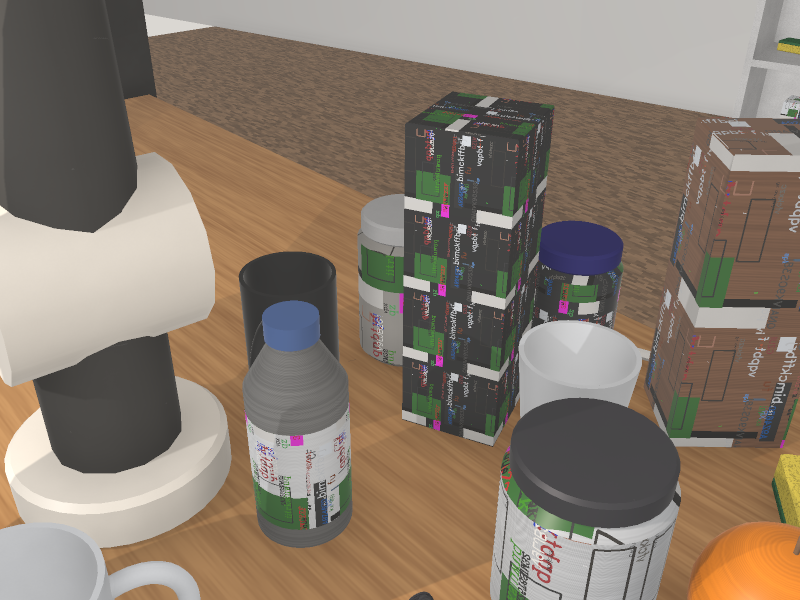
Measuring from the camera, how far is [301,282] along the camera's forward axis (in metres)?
0.589

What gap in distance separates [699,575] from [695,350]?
6.35 inches

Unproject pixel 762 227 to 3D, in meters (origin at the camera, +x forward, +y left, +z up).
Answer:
(0.464, -0.210, 0.042)

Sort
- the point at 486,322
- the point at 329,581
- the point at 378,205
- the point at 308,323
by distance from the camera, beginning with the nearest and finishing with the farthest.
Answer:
the point at 308,323, the point at 329,581, the point at 486,322, the point at 378,205

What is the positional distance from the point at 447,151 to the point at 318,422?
0.169 metres

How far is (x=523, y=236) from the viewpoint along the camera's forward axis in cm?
49.3

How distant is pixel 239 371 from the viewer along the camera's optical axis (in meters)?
0.622

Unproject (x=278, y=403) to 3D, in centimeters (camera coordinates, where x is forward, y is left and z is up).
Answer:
(42.0, 6.4, -5.4)

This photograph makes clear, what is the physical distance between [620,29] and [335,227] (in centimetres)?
321.7

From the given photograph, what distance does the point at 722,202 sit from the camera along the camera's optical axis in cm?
45.8

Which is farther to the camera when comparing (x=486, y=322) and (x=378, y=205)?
(x=378, y=205)

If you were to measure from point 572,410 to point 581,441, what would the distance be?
2.4 cm

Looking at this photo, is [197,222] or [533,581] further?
[197,222]

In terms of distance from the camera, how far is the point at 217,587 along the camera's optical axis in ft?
1.461

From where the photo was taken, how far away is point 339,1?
175.45 inches

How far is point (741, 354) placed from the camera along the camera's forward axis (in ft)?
1.671

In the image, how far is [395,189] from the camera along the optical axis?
110.68 inches
